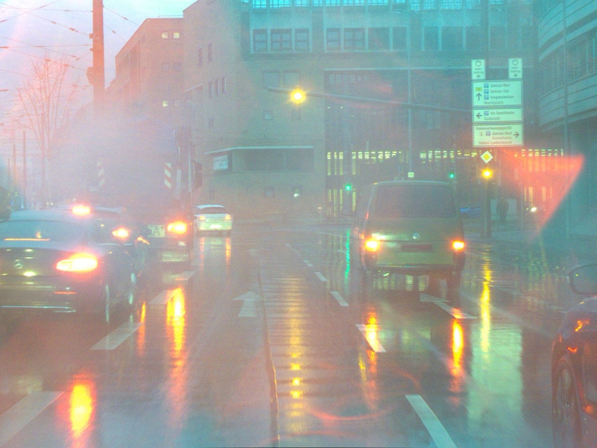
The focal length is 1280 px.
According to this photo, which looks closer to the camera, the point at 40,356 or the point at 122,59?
the point at 40,356

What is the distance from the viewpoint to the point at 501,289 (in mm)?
56092

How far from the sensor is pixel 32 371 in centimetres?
1399

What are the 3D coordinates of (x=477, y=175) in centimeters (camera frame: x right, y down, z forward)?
(786, -212, 5617)

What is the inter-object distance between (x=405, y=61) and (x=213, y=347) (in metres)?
29.3

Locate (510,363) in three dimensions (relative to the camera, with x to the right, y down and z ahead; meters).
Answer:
(9.28, 6.06, 55.98)

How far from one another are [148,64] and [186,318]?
19.2ft

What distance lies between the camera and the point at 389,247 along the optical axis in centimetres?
2144

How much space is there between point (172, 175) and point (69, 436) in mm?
15901

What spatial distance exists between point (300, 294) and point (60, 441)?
796cm

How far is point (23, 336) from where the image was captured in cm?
1386

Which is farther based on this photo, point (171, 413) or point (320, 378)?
point (171, 413)

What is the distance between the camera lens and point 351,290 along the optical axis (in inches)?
859

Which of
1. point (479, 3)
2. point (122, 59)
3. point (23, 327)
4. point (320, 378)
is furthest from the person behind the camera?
point (479, 3)

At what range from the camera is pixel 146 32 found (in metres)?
29.2

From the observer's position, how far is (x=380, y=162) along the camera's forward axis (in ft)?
186

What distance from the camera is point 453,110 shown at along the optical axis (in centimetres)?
5616

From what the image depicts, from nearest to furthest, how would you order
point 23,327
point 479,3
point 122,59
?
point 23,327 < point 122,59 < point 479,3

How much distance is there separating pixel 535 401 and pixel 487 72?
1439 cm

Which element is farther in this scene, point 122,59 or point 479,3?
point 479,3

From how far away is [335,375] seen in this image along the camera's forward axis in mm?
21459

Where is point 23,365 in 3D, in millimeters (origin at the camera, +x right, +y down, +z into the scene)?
(-2991, 1526, 13895)

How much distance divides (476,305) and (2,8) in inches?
1065
